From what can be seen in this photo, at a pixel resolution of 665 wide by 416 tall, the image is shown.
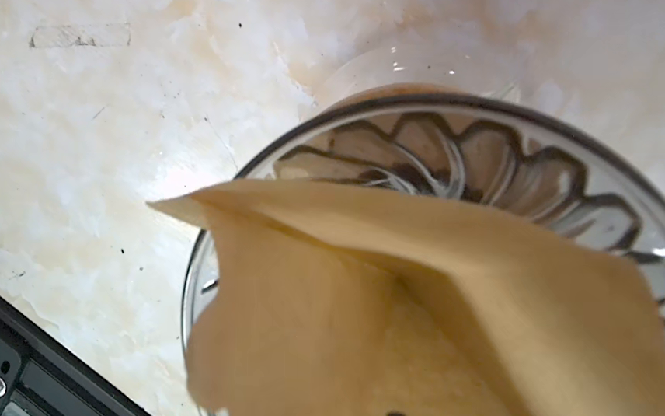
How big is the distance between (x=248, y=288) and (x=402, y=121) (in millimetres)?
45

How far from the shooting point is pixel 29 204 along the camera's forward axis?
12.61 inches

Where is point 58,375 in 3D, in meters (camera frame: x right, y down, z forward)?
(-0.197, 0.112, 0.357)

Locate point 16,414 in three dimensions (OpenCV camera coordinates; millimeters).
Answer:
(-232, 141, 364)

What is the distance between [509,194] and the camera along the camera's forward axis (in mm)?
121

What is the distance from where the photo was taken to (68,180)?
31.2 cm

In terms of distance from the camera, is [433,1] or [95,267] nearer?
[433,1]

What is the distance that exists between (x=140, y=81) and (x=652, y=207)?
25.9 centimetres

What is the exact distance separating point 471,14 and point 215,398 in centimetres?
23.0

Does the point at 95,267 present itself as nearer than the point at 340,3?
No

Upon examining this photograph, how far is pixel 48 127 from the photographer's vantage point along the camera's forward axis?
0.30 m

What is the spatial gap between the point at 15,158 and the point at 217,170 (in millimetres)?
140

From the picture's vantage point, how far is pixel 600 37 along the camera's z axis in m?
0.27

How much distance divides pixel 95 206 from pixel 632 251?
0.29 m

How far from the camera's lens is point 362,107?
0.359 ft

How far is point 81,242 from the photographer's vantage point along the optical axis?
325 mm

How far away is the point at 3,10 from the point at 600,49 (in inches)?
13.00

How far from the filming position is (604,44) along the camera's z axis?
0.27 meters

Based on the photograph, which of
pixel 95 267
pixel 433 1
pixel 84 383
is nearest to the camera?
pixel 433 1

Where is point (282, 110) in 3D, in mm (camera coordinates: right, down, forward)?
(-30, -52, 288)

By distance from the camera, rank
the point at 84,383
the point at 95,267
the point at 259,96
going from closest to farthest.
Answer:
the point at 259,96 → the point at 95,267 → the point at 84,383

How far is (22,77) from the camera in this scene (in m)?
0.29
